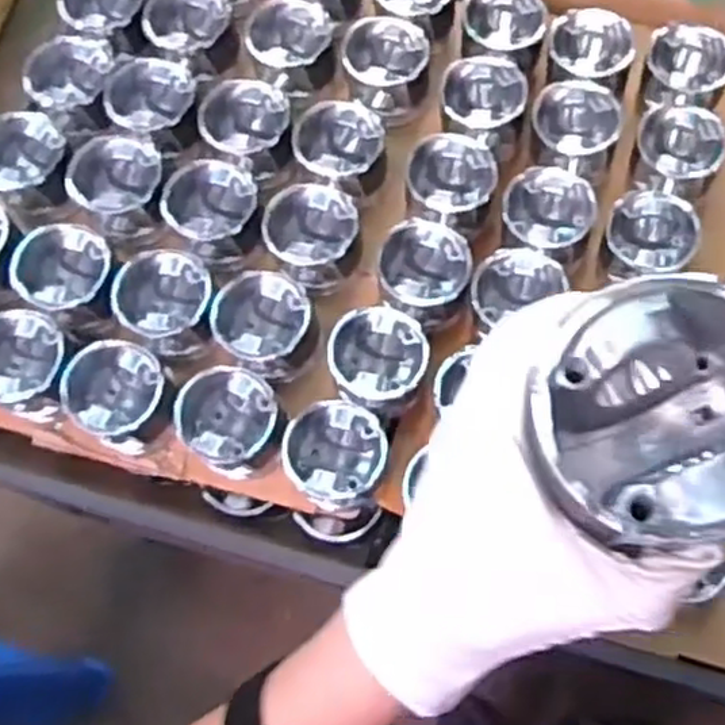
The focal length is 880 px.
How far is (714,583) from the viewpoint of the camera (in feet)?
2.379

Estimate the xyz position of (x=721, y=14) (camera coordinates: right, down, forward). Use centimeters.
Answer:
(42.7, -41.4, 99.7)

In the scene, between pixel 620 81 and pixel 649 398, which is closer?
pixel 649 398

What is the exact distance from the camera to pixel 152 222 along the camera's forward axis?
97.1cm

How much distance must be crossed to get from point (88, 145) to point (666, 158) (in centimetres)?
61.1

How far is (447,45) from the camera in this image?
1.024m

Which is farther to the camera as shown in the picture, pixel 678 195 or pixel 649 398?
pixel 678 195

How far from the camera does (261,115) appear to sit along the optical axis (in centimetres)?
99.9

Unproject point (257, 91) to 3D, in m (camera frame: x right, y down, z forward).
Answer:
(-0.108, -0.291, 0.964)

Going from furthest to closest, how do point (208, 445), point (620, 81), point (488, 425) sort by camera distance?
point (620, 81) > point (208, 445) > point (488, 425)

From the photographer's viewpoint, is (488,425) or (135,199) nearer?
(488,425)

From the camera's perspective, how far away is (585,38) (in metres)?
0.960

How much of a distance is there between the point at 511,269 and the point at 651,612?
613 mm

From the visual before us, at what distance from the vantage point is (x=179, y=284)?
36.26 inches

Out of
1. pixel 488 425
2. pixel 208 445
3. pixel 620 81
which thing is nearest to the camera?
pixel 488 425

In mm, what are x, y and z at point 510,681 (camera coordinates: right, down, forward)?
(214, 455, 1231)

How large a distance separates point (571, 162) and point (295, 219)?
0.298 metres

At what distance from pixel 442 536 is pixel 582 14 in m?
0.804

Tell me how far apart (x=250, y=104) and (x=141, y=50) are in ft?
0.483

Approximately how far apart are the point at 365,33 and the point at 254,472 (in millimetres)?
499

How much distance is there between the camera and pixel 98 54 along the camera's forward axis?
1.013m

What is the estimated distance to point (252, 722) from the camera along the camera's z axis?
0.351m

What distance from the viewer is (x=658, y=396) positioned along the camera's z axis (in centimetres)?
32.2
